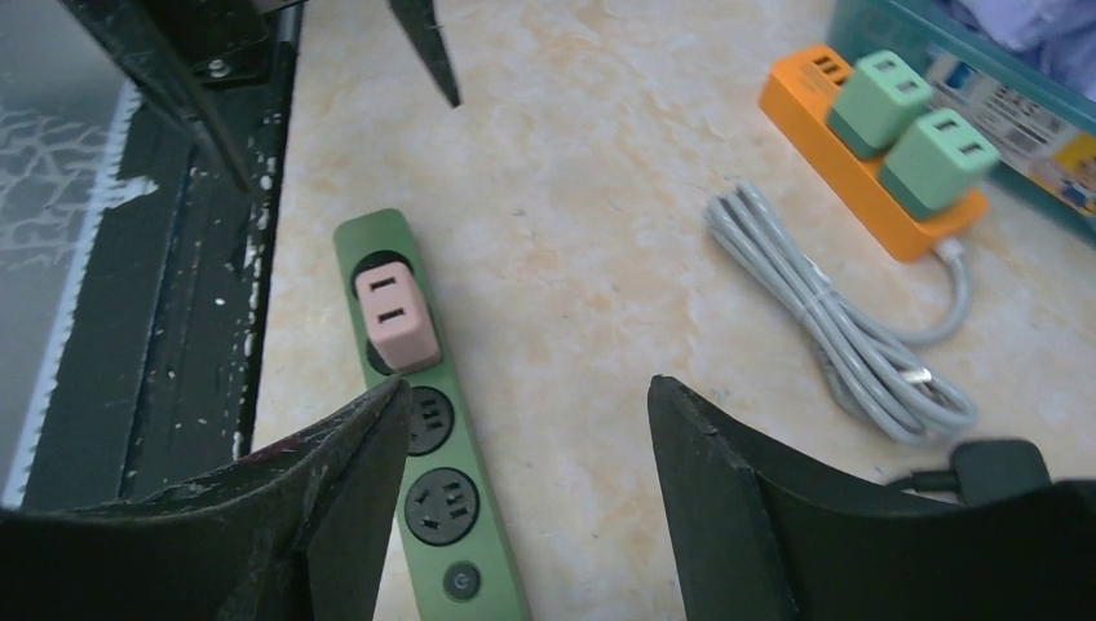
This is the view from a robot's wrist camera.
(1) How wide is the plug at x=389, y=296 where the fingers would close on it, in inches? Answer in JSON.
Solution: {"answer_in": 1.1}
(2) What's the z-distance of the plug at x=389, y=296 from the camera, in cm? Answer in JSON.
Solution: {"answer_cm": 26.4}
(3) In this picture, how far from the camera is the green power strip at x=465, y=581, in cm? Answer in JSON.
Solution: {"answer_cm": 25.3}
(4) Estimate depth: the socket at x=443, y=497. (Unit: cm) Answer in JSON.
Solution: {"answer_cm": 26.8}
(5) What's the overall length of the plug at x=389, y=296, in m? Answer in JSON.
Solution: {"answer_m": 0.055}
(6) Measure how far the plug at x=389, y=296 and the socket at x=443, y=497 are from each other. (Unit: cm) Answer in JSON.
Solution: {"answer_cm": 9.9}
